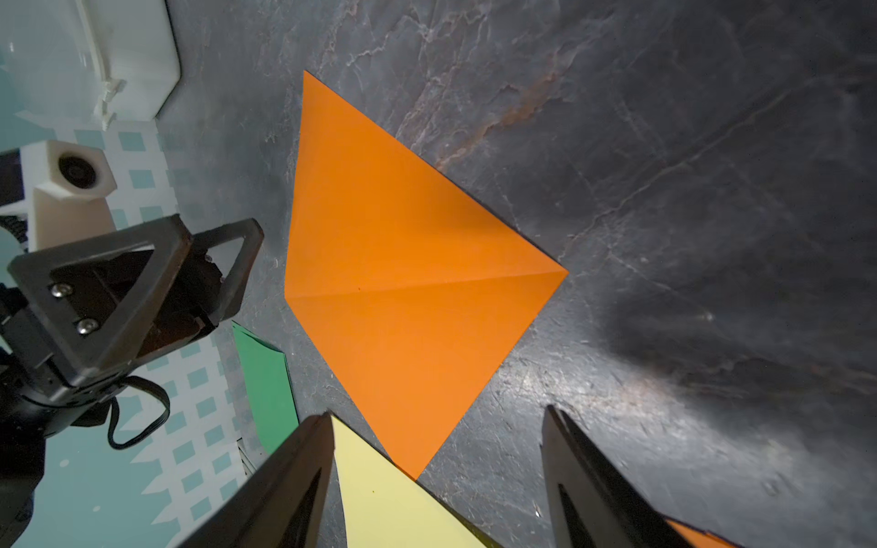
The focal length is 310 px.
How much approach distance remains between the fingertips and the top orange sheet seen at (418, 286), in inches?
3.2

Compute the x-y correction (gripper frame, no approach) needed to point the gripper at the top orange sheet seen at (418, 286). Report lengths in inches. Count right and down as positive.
(-0.3, -0.2)

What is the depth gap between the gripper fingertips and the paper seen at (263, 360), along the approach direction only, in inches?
9.1

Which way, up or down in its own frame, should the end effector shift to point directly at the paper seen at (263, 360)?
down

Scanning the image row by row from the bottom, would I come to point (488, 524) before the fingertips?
yes

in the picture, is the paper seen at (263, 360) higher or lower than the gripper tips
higher

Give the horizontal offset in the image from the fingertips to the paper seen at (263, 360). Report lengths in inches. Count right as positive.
-8.4

